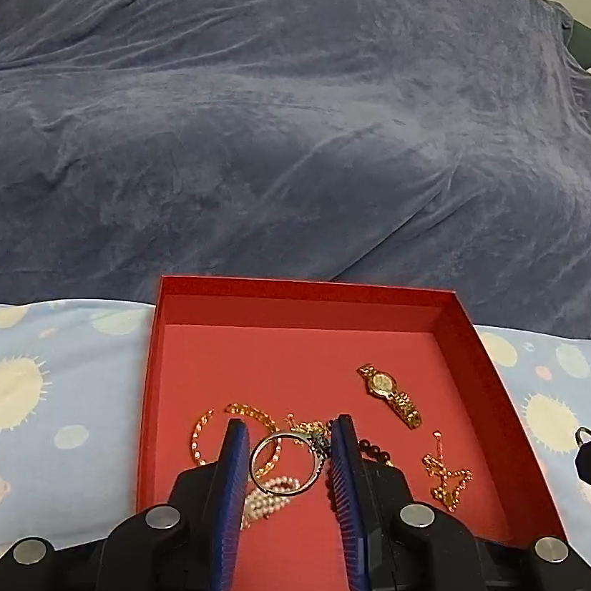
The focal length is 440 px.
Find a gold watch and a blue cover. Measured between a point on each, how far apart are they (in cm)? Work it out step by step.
Gold watch: pixel (381, 383), depth ≈ 32.7 cm
Blue cover: pixel (225, 89), depth ≈ 75.3 cm
Difference across the image ≈ 52.6 cm
Depth difference = 75.3 − 32.7 = 42.6 cm
Distance = √(difference across the image² + depth difference²) = √(52.6² + 42.6²) = 67.7 cm
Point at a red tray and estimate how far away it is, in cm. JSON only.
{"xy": [281, 348], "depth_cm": 34.3}
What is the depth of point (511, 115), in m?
0.972
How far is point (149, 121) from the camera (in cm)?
64.6
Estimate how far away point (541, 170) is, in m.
0.834
